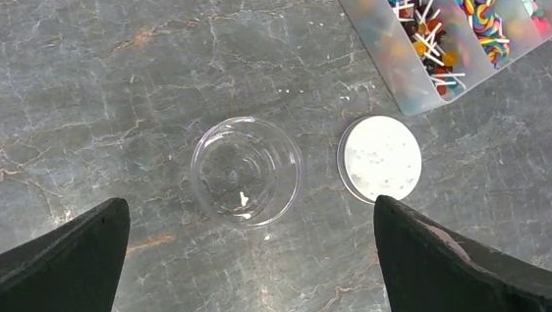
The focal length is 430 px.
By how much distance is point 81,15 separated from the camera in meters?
0.34

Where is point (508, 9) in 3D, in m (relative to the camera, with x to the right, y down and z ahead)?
(0.231, -0.147, 0.431)

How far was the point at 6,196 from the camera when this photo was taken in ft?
1.00

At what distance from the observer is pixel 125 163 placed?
13.17 inches

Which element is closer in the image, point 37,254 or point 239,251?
point 37,254

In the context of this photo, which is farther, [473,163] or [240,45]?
[473,163]

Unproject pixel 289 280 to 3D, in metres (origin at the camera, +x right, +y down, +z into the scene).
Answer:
(0.011, 0.107, 0.366)

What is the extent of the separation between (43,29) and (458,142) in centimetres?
39.8

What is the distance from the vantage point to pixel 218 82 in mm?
368

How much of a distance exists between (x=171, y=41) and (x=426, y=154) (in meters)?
0.27

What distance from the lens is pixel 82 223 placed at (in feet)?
0.37

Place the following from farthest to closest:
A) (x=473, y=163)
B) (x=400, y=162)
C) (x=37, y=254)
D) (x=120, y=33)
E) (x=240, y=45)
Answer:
(x=473, y=163)
(x=400, y=162)
(x=240, y=45)
(x=120, y=33)
(x=37, y=254)

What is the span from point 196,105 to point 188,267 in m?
0.13

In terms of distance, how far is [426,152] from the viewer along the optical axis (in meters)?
0.43

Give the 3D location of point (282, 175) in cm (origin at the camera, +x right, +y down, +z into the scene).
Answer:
(0.5, 1.7, 37.6)

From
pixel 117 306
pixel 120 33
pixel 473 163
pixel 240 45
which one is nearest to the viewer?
pixel 117 306

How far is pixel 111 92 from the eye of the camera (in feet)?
1.11

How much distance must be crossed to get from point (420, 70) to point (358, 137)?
0.08 m

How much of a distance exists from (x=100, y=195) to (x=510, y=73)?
0.44 meters

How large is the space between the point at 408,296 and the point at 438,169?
33.6 cm

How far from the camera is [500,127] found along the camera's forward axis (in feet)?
1.52

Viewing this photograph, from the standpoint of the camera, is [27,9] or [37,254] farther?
[27,9]

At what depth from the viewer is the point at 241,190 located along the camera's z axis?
36.2 centimetres
